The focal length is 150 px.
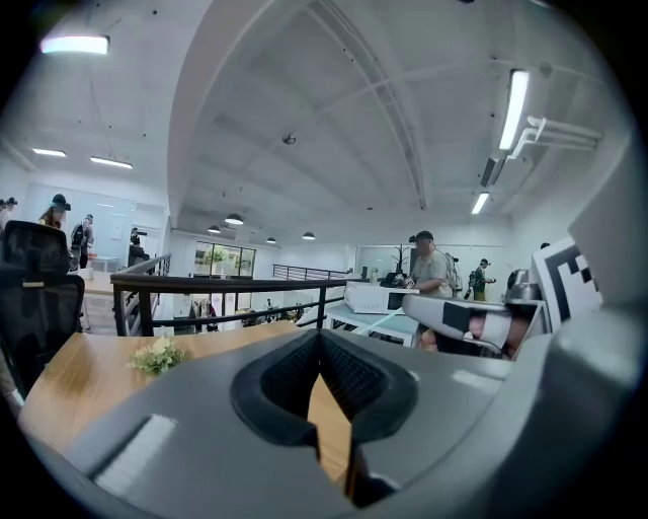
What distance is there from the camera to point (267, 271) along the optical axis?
24.444 feet

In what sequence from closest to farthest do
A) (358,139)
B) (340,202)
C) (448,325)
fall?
(448,325) < (358,139) < (340,202)

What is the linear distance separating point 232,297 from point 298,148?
7.83 meters

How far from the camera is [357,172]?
11.922 ft

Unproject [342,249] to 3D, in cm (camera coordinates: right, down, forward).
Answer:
(91.5, -32.4, 640.7)

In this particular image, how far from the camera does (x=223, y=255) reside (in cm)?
625.4

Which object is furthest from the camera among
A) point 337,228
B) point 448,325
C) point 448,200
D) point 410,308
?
point 337,228

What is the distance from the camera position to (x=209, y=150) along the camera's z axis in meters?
2.73

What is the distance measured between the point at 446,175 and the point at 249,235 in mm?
7563

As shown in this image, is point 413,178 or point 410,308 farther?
point 413,178

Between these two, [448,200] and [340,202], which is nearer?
[448,200]

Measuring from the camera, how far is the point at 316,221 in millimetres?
6921

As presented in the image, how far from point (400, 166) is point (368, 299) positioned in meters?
3.46

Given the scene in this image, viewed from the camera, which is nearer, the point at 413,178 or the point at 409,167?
the point at 409,167

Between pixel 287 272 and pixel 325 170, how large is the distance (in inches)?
204.89

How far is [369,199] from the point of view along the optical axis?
5.01 metres

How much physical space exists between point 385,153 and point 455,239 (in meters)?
3.75

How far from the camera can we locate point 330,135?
8.213ft

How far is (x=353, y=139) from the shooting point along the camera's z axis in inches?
100.35

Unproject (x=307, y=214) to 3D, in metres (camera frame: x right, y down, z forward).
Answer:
(-0.617, -1.928, 6.659)

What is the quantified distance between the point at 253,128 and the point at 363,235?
495.5 cm

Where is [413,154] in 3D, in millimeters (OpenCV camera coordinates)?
(1747, -1947, 2305)

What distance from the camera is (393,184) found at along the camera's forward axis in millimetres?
3930
